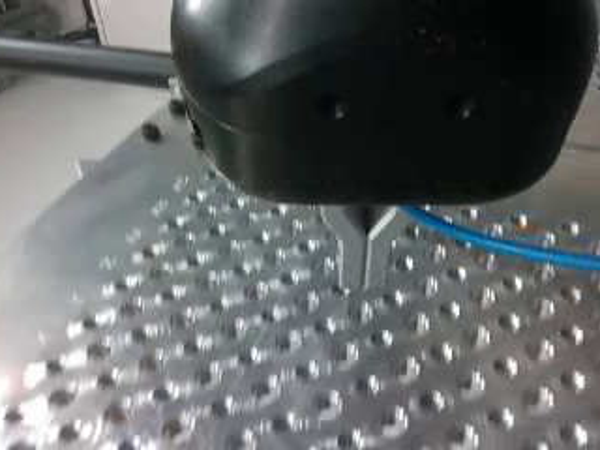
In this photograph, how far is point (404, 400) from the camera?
171 mm

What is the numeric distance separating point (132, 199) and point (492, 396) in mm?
177

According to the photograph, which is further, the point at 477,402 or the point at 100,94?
the point at 100,94

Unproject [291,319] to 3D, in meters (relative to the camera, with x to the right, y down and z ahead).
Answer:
(-0.003, 0.033, 0.200)

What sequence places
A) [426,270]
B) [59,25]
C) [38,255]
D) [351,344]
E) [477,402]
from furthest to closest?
[59,25]
[38,255]
[426,270]
[351,344]
[477,402]

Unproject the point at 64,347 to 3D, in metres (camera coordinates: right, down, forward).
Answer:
(-0.080, 0.042, 0.196)

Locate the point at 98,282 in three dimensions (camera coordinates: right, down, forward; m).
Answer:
(-0.077, 0.022, 0.222)

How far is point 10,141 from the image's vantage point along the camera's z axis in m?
1.767

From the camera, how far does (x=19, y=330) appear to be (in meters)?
0.204

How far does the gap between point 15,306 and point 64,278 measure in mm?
20

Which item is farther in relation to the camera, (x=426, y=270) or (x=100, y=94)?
(x=100, y=94)

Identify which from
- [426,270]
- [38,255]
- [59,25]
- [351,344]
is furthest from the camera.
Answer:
[59,25]

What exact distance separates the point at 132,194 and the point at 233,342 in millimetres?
108

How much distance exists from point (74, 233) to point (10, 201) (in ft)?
4.747

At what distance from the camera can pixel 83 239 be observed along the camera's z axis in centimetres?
24.4

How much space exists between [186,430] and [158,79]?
352 mm

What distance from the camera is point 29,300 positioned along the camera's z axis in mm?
216

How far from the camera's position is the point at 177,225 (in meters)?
0.252

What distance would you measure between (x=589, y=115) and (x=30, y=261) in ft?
0.926

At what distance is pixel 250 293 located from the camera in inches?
8.47

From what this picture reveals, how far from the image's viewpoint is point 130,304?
21.1cm

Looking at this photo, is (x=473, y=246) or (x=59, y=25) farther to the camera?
(x=59, y=25)

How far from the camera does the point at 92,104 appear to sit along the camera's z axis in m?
1.932
